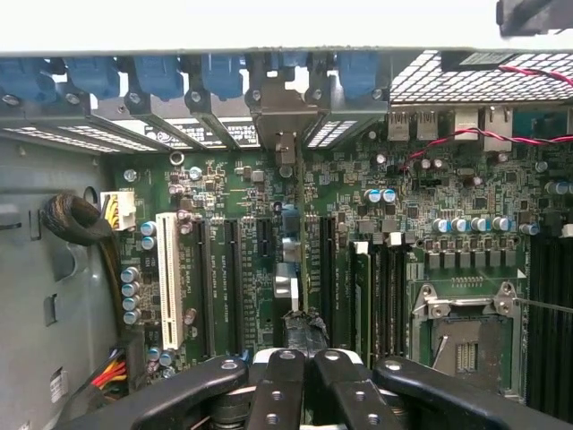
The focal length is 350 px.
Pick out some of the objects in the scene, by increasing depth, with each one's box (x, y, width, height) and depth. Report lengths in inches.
1. blue plastic latch: [134, 56, 50, 45]; 4.1 in
2. blue plastic latch: [0, 58, 56, 45]; 4.1 in
3. blue plastic latch: [64, 56, 56, 43]; 4.2 in
4. blue plastic latch: [201, 54, 42, 46]; 4.2 in
5. blue plastic latch: [337, 51, 44, 48]; 4.2 in
6. white PCI slot: [156, 212, 28, 137]; 8.5 in
7. silver cylindrical capacitor: [140, 221, 17, 15]; 8.7 in
8. black RAM slot: [192, 220, 24, 137]; 8.8 in
9. silver cylindrical capacitor: [120, 266, 20, 17]; 8.8 in
10. silver cylindrical capacitor: [122, 281, 18, 16]; 8.8 in
11. silver cylindrical capacitor: [122, 295, 18, 16]; 8.8 in
12. silver cylindrical capacitor: [124, 309, 17, 16]; 8.8 in
13. silver cylindrical capacitor: [451, 218, 16, 15]; 8.9 in
14. black RAM slot: [320, 217, 17, 130]; 8.9 in
15. silver cylindrical capacitor: [432, 219, 16, 15]; 8.9 in
16. silver cylindrical capacitor: [545, 181, 24, 14]; 8.9 in
17. silver cylindrical capacitor: [471, 218, 16, 14]; 8.9 in
18. silver cylindrical capacitor: [158, 349, 17, 18]; 9.0 in
19. black RAM slot: [224, 219, 20, 136]; 9.0 in
20. silver cylindrical capacitor: [492, 217, 18, 14]; 9.0 in

